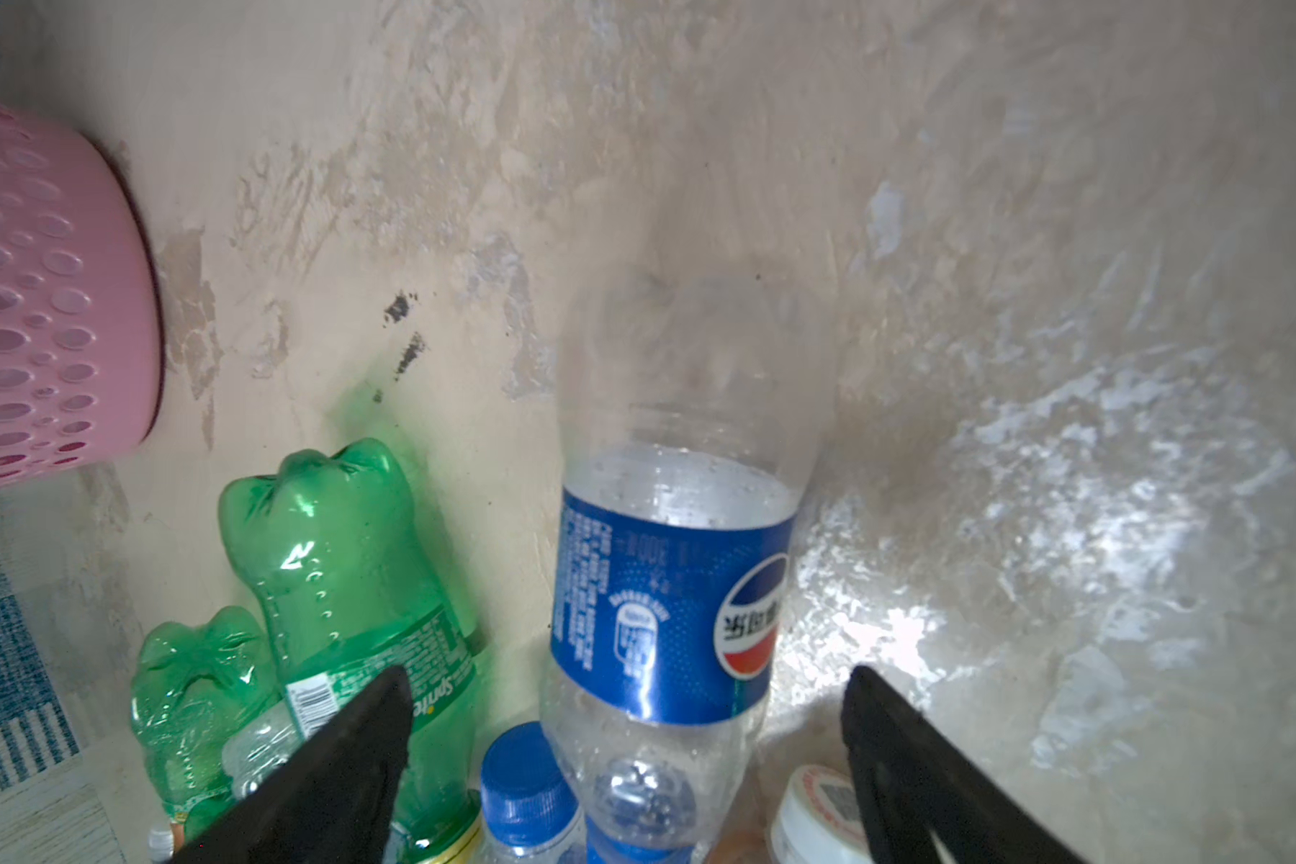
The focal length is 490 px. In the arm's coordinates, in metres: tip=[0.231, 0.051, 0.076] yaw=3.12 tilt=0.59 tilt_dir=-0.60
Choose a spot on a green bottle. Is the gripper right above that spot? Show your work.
Green bottle: pixel (317, 526)
Spot straight below the gripper: (649, 670)
Offset right in the image: about -0.129 m
Offset up in the image: about 0.006 m
Image right, in the arm's axes = (cos(yaw), sin(yaw)) = (cos(3.12), sin(3.12)) = (-1.000, 0.022)
Image up, in the arm's axes = (-sin(yaw), cos(yaw)) = (-0.022, -1.000)
Move = offset right * image right + offset up * image up = -0.129 * (-1.000, 0.022) + 0.006 * (-0.022, -1.000) = (0.129, -0.009) m
Goal = tip + move = (0.231, 0.051) + (0.129, -0.009) = (0.360, 0.042) m
Length of the move = sqrt(0.129^2 + (-0.009)^2) = 0.129 m
Lined up (within 0.02 m)? 0.129 >= 0.02, so no
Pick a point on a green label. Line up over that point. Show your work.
Green label: pixel (428, 649)
Spot straight below the gripper: (649, 670)
Offset right in the image: about -0.100 m
Offset up in the image: about -0.038 m (measured parallel to the ground, though from here the point appears above the landing spot)
Image right, in the arm's axes = (cos(yaw), sin(yaw)) = (cos(3.12), sin(3.12)) = (-1.000, 0.022)
Image up, in the arm's axes = (-sin(yaw), cos(yaw)) = (-0.022, -1.000)
Move = offset right * image right + offset up * image up = -0.100 * (-1.000, 0.022) + (-0.038) * (-0.022, -1.000) = (0.101, 0.036) m
Goal = tip + move = (0.231, 0.051) + (0.101, 0.036) = (0.332, 0.087) m
Length of the move = sqrt(0.101^2 + 0.036^2) = 0.107 m
Lined up before moving (within 0.02 m)? 0.107 >= 0.02, so no
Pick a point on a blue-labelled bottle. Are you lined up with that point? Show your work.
Blue-labelled bottle: pixel (696, 370)
Spot straight below the gripper: (649, 670)
Offset right in the image: about -0.010 m (measured parallel to the ground, though from here the point appears right of the landing spot)
Offset up in the image: about 0.058 m
Image right, in the arm's axes = (cos(yaw), sin(yaw)) = (cos(3.12), sin(3.12)) = (-1.000, 0.022)
Image up, in the arm's axes = (-sin(yaw), cos(yaw)) = (-0.022, -1.000)
Move = offset right * image right + offset up * image up = -0.010 * (-1.000, 0.022) + 0.058 * (-0.022, -1.000) = (0.009, -0.058) m
Goal = tip + move = (0.231, 0.051) + (0.009, -0.058) = (0.240, -0.007) m
Length of the move = sqrt(0.009^2 + (-0.058)^2) = 0.059 m
Lined up (within 0.02 m)? 0.059 >= 0.02, so no
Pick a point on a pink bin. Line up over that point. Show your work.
Pink bin: pixel (53, 331)
Spot straight below the gripper: (649, 670)
Offset right in the image: about -0.340 m
Offset up in the image: about 0.071 m
Image right, in the arm's axes = (cos(yaw), sin(yaw)) = (cos(3.12), sin(3.12)) = (-1.000, 0.022)
Image up, in the arm's axes = (-sin(yaw), cos(yaw)) = (-0.022, -1.000)
Move = offset right * image right + offset up * image up = -0.340 * (-1.000, 0.022) + 0.071 * (-0.022, -1.000) = (0.338, -0.078) m
Goal = tip + move = (0.231, 0.051) + (0.338, -0.078) = (0.569, -0.027) m
Length of the move = sqrt(0.338^2 + (-0.078)^2) = 0.347 m
Lined up before moving (within 0.02 m)? 0.347 >= 0.02, so no
